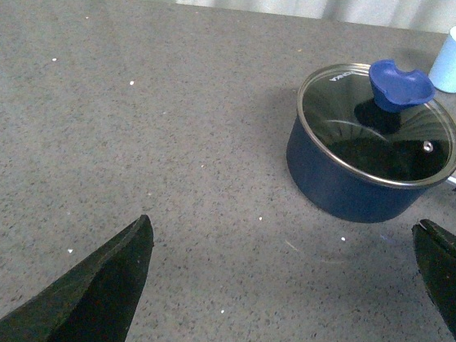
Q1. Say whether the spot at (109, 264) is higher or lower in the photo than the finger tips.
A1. Lower.

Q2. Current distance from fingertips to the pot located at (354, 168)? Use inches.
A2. 7.8 inches.

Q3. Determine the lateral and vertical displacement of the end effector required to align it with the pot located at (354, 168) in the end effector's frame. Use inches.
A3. 3.2 inches to the right and 3.0 inches down.

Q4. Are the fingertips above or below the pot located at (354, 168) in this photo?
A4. Below.

